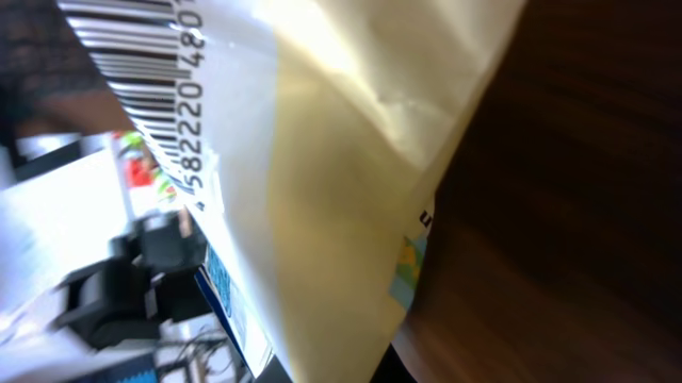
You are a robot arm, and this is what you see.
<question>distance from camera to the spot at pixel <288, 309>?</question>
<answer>about 7.2 cm</answer>
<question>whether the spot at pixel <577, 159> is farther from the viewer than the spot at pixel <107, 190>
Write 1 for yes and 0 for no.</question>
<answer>0</answer>
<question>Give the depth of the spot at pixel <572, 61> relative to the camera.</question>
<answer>about 7.3 cm</answer>
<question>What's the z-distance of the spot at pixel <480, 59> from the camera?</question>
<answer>about 8.8 cm</answer>
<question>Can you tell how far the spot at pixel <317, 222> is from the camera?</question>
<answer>about 7.9 cm</answer>
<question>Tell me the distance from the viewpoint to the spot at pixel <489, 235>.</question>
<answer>about 9.9 cm</answer>
